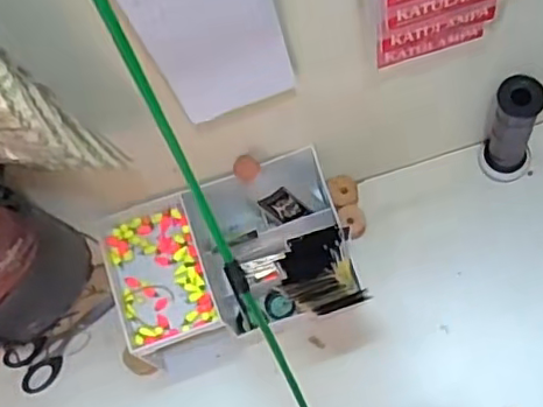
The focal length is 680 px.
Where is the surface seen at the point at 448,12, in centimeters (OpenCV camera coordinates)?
(14.1, -14.9, 54.7)

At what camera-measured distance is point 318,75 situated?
24.70 inches

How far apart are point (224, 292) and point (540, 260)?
1.134ft

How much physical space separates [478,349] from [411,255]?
12.6 cm

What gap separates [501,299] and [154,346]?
1.189 feet

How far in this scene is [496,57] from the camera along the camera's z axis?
0.69 metres

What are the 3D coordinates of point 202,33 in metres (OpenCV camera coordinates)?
(-0.044, -0.115, 0.512)

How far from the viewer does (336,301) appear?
64.4 centimetres

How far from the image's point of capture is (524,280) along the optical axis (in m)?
0.70

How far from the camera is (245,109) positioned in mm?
620

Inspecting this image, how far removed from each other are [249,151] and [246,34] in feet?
0.54

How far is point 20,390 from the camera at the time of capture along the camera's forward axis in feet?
2.45

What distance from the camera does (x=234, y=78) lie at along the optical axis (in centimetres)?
57.1

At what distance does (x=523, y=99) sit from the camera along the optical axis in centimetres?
66.9

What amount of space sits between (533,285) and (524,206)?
0.306ft

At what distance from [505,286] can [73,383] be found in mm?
475

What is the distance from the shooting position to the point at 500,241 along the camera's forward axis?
72.8cm

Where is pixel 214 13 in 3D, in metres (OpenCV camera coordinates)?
(-0.034, -0.125, 0.500)
